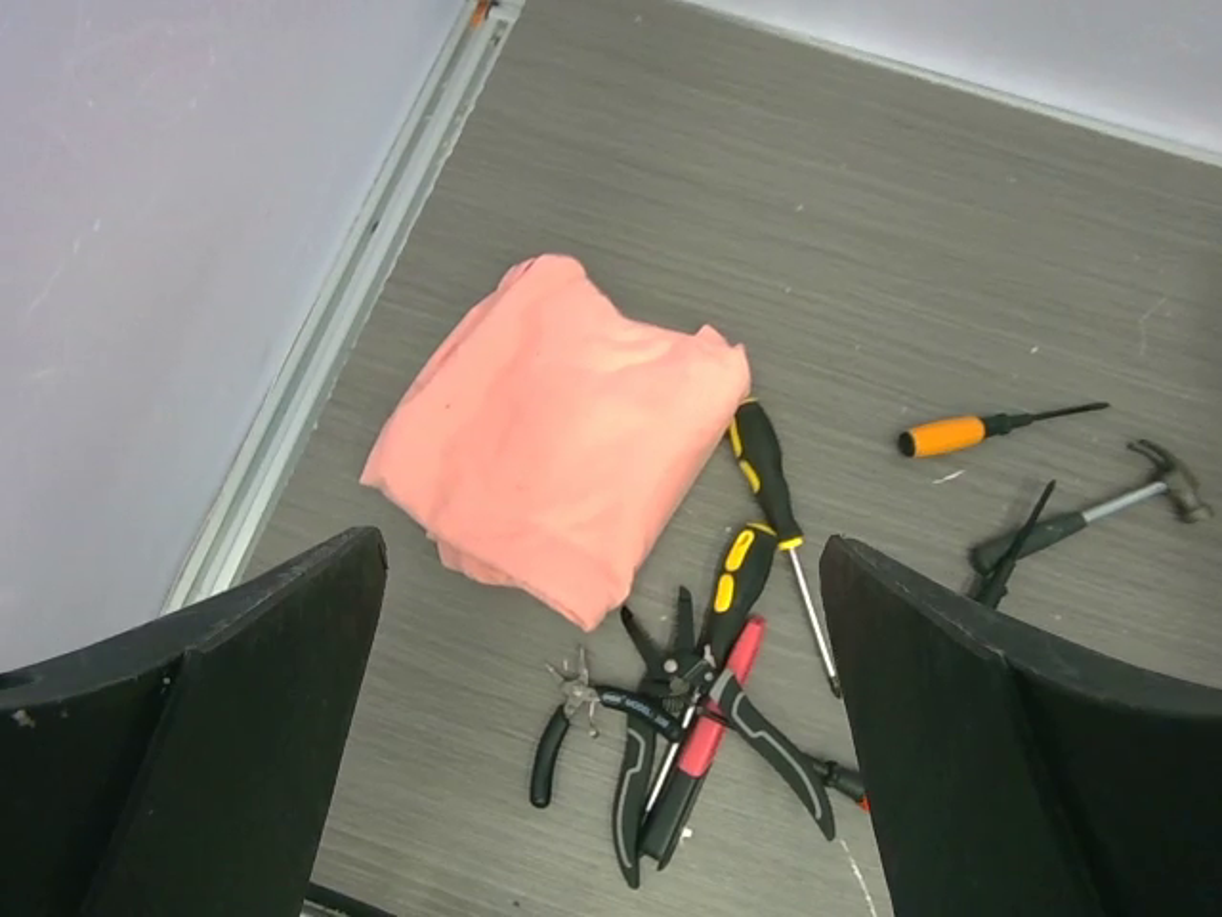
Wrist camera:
Tell me the width of the pink cloth in the real world. (in inches) Round it. Return JSON. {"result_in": 8}
For my depth test, please say which of the shaft at pixel (1156, 488) and the black carry handle at pixel (791, 763) is the farther object. Return JSON. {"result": "shaft"}
